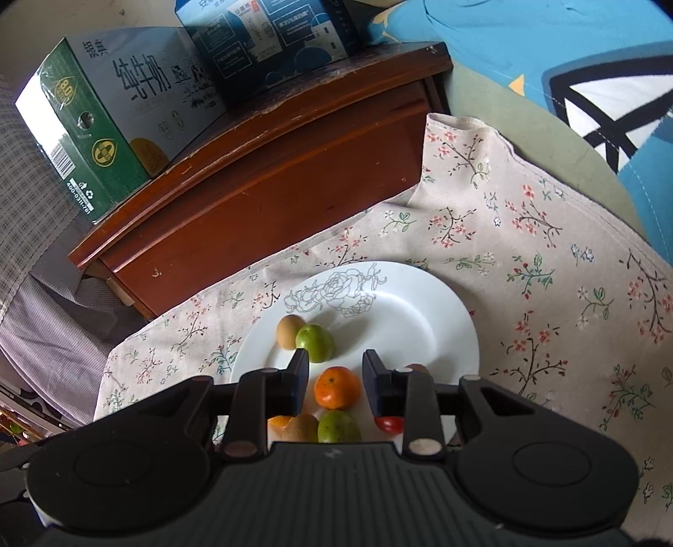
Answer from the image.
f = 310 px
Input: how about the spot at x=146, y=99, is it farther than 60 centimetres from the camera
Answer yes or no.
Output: no
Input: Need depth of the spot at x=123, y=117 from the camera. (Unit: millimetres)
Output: Depth: 229 millimetres.
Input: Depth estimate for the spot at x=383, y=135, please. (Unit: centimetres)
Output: That's 29 centimetres.
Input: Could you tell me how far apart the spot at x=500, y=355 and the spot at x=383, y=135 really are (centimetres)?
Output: Straight line: 23 centimetres.
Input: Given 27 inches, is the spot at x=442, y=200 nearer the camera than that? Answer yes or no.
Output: yes
